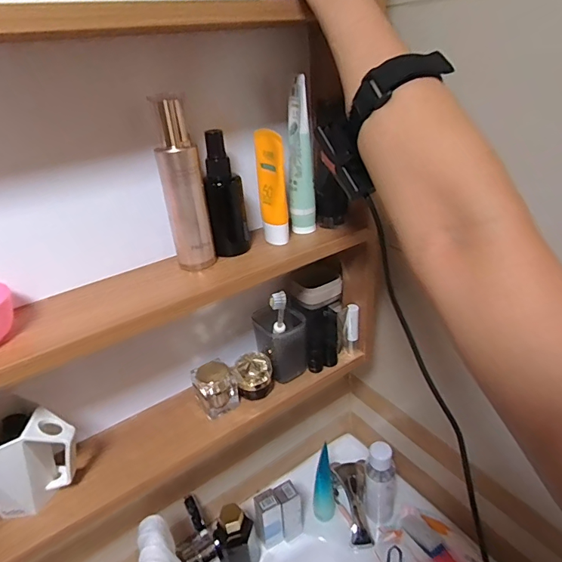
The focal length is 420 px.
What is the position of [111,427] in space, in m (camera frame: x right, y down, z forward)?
(-0.214, 0.186, 0.531)

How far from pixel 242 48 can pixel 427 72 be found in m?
0.253

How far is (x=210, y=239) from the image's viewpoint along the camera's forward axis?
45.4cm

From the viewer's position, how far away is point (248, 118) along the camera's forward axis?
504mm

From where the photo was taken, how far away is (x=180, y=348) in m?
0.567

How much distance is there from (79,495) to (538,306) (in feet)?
1.580

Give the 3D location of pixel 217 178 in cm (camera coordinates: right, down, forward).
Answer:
(-6.9, -11.1, 45.4)

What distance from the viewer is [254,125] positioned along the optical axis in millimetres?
508

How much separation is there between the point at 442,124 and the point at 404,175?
3.8 centimetres

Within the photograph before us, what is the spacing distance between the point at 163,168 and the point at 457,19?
0.342 meters

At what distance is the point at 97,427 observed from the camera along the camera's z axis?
52.3 cm

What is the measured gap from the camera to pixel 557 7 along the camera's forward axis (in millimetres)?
367

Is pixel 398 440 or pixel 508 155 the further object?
pixel 398 440

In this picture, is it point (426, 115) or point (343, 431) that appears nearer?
point (426, 115)

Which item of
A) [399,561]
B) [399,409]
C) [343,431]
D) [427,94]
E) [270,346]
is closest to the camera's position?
[427,94]

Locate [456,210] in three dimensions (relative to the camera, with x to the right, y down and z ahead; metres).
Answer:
(0.108, -0.043, 0.258)

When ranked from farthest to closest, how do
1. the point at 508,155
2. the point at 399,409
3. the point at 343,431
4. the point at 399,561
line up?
1. the point at 343,431
2. the point at 399,409
3. the point at 399,561
4. the point at 508,155

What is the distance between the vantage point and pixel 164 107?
39.3cm

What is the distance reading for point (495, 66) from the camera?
42.5cm

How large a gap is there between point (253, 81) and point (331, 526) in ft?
2.388

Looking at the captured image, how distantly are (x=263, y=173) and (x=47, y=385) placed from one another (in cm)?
35.2

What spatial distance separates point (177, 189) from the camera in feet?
1.384

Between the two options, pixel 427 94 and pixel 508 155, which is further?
pixel 508 155
